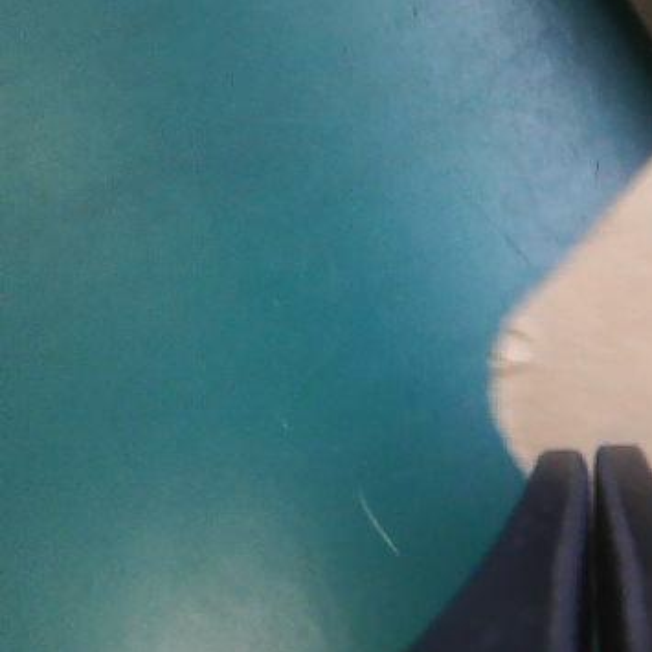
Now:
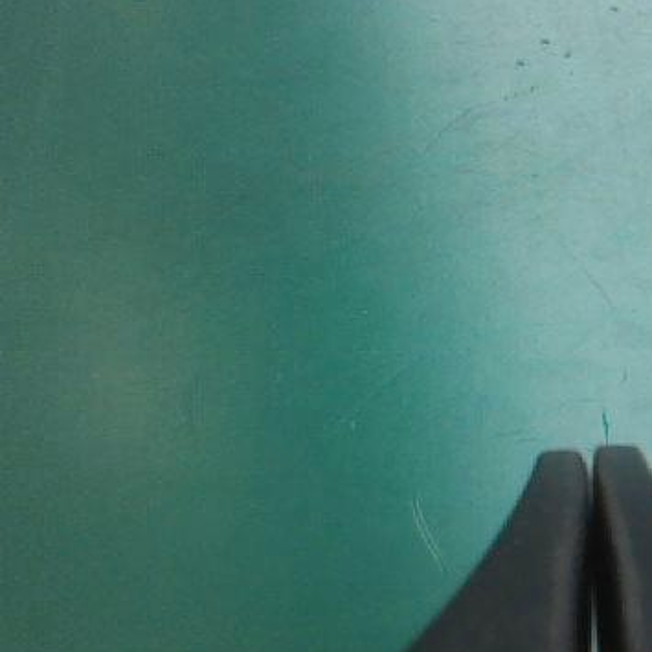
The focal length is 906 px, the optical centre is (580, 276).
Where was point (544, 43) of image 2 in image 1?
out of view
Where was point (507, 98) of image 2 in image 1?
[391, 27]
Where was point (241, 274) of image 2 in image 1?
[143, 272]
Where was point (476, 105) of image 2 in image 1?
[358, 40]
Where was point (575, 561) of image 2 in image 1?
on the gripper
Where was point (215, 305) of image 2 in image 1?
[124, 310]
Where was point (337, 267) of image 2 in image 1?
[241, 252]
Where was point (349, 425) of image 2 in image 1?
[286, 422]
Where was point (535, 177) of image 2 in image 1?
[434, 123]
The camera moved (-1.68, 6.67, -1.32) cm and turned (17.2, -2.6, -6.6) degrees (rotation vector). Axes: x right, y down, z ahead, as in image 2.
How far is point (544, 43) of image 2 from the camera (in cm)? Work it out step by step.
In image 1: out of view, so can't triangulate
Estimated depth ≈ 33.1 cm
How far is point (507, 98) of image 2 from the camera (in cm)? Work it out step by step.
In image 1: (391, 27)
Lens distortion: small
Corrected for the turn = (391, 27) rotated by (-17.2, 2.6, 6.6) degrees = (453, 289)
Parallax in y = 289 - 98 = 191 px
Pixels from centre = 289 - 276 = 13 px
Depth = (focal length · move down - pixels from centre · move ahead) / parallax = (906 · 6.67 - 13 · (-1.32)) / 191 = (6043.02 - (-17.16)) / 191 = 6060.18 / 191 = 31.7 cm
